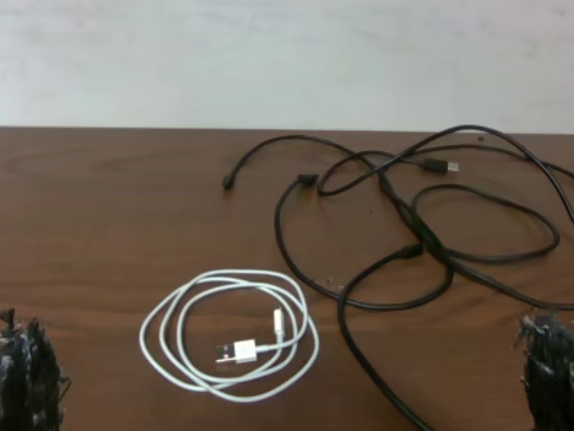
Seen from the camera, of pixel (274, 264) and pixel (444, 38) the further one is pixel (444, 38).
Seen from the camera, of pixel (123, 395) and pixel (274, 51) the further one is pixel (274, 51).
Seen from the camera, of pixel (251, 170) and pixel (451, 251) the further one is pixel (251, 170).
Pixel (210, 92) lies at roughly 58 centimeters from the camera.
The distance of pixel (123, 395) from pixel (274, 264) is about 15 centimeters.
